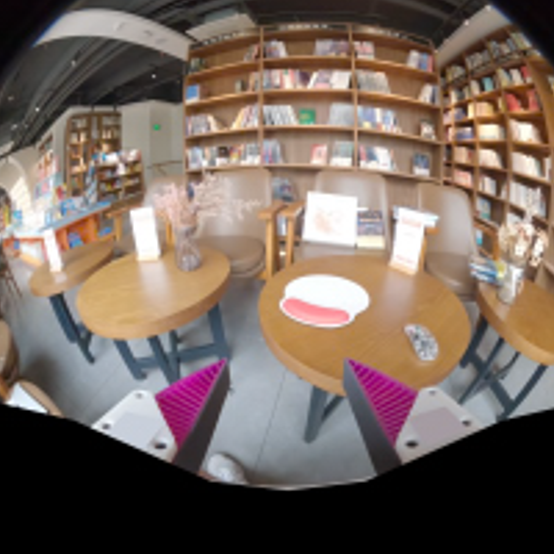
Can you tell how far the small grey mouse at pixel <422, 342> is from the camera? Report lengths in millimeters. I'd estimate 448mm.
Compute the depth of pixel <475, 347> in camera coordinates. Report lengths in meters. Roughly 0.859m.
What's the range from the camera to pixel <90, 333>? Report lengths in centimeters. About 105.1cm.
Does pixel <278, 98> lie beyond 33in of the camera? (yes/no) yes
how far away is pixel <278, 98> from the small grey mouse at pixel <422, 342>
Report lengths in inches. About 100.1in.
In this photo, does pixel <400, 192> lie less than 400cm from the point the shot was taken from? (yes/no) yes
